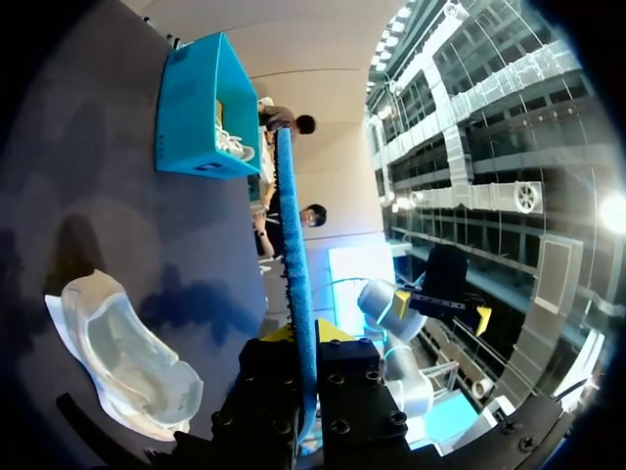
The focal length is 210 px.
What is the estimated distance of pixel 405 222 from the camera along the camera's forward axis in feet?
22.196

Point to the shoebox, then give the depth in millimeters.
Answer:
(196, 109), 272 millimeters

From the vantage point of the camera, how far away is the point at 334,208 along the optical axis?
2.370m

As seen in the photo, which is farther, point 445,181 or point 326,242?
point 445,181

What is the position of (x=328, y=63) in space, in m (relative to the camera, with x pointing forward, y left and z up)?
(1.591, -0.183, 1.867)

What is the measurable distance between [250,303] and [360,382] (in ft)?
2.736

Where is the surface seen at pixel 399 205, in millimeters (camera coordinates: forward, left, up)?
(6724, -3105, 1217)

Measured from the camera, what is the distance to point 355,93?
196.8cm

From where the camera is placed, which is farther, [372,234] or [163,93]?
[372,234]

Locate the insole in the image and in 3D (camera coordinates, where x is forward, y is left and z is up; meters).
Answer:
(293, 254), at (0.073, 0.006, -0.005)

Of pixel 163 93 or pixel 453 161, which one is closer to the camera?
pixel 163 93

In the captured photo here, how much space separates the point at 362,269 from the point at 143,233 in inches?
74.53

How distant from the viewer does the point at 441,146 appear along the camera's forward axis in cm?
427.7

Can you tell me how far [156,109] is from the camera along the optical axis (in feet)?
0.856

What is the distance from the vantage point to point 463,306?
21.9 centimetres

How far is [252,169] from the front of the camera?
56.7 cm

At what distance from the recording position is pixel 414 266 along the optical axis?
20.914 feet

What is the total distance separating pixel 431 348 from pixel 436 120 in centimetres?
665.4

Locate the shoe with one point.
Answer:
[127, 356]

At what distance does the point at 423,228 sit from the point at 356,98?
17.338 ft
